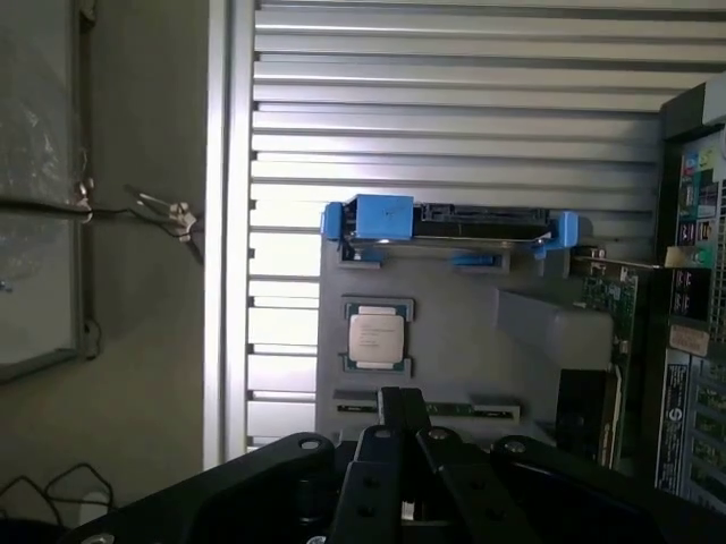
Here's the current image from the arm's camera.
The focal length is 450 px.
From this vantage point, how far off is the surface at (501,181)? Report lengths in inches. -> 14.2
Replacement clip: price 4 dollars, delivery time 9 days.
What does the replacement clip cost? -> The replacement clip costs 4 dollars.
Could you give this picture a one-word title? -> Hardware
In the actual world, the surface at (670,156) is how far from the surface at (217,494)? Report lengths in inches. -> 15.3
camera to the cpu at pixel (377,333) distance pls
Report lengths in inches. -> 13.7
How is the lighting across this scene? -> Uneven, with a bright patch
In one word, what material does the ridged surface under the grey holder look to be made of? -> Metal
How far from the camera would you say the surface at (217,494) is? Report lengths in inches. -> 3.3
